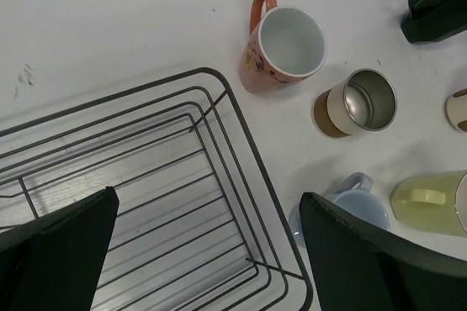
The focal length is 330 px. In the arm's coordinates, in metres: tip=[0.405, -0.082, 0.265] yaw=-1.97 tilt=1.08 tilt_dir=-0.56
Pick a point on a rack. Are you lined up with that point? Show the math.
Rack: at (205, 276)
Spot straight below the gripper: (155, 208)
Gap right in the image ≈ 0.062 m
Gap up in the image ≈ -0.079 m
Image right, in the arm's axes = (cos(yaw), sin(yaw)) = (cos(-1.97), sin(-1.97)) = (-0.389, -0.921)
Image up, in the arm's axes = (-sin(yaw), cos(yaw)) = (0.921, -0.389)
Move = gap right × image right + gap up × image up = 0.062 × (-0.389, -0.921) + (-0.079) × (0.921, -0.389) = (-0.097, -0.026) m
New position = tip + move = (0.405, -0.082) + (-0.097, -0.026) = (0.308, -0.108) m
Length of the move = √((-0.097)² + (-0.026)²) = 0.100 m
Lined up (within 0.02 m)? 0.100 ≥ 0.02, so no
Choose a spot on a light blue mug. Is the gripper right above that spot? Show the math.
Light blue mug: at (352, 196)
Spot straight below the gripper: (155, 208)
Gap right in the image ≈ 0.210 m
Gap up in the image ≈ 0.015 m
Image right, in the arm's axes = (cos(yaw), sin(yaw)) = (cos(-1.97), sin(-1.97)) = (-0.389, -0.921)
Image up, in the arm's axes = (-sin(yaw), cos(yaw)) = (0.921, -0.389)
Move = gap right × image right + gap up × image up = 0.210 × (-0.389, -0.921) + 0.015 × (0.921, -0.389) = (-0.068, -0.199) m
New position = tip + move = (0.405, -0.082) + (-0.068, -0.199) = (0.337, -0.281) m
Length of the move = √((-0.068)² + (-0.199)²) = 0.210 m
Lined up (within 0.02 m)? 0.210 ≥ 0.02, so no
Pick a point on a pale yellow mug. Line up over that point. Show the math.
Pale yellow mug: at (448, 202)
Spot straight below the gripper: (155, 208)
Gap right in the image ≈ 0.325 m
Gap up in the image ≈ 0.008 m
Image right, in the arm's axes = (cos(yaw), sin(yaw)) = (cos(-1.97), sin(-1.97)) = (-0.389, -0.921)
Image up, in the arm's axes = (-sin(yaw), cos(yaw)) = (0.921, -0.389)
Move = gap right × image right + gap up × image up = 0.325 × (-0.389, -0.921) + 0.008 × (0.921, -0.389) = (-0.119, -0.302) m
New position = tip + move = (0.405, -0.082) + (-0.119, -0.302) = (0.286, -0.384) m
Length of the move = √((-0.119)² + (-0.302)²) = 0.325 m
Lined up to begin with (within 0.02 m)? 0.325 ≥ 0.02, so no
